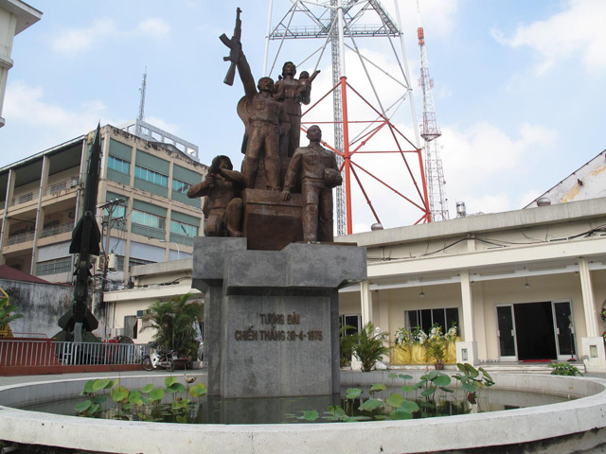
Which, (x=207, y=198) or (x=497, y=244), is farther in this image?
(x=497, y=244)

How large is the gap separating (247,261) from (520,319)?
15593 mm

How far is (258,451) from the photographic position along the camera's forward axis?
2.83 meters

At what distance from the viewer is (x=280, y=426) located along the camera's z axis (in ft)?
9.82

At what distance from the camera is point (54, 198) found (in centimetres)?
3650

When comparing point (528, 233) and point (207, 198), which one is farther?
point (528, 233)

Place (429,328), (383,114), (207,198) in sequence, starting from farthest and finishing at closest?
(383,114) → (429,328) → (207,198)

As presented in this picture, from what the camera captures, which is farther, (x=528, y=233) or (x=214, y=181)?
(x=528, y=233)

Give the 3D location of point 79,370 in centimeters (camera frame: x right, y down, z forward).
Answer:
(-649, 416, 1546)

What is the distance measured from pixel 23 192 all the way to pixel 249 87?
40.8 m

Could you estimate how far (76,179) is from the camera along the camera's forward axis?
36750 millimetres

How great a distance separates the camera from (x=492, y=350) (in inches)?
742

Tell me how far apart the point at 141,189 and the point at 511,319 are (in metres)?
28.3

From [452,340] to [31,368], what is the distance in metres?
13.1

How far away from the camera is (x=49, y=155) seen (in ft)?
123

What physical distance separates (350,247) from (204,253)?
68.5 inches

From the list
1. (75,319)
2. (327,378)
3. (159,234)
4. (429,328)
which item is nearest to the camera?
(327,378)

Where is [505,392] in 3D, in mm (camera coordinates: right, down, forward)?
(2506, 2060, 6609)

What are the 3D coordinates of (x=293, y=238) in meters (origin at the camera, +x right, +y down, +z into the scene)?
(-0.13, 0.15, 6.75)

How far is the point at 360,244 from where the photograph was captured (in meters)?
20.3

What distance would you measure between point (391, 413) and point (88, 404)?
2.49 meters

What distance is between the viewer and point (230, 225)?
670cm

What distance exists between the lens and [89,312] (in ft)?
58.3
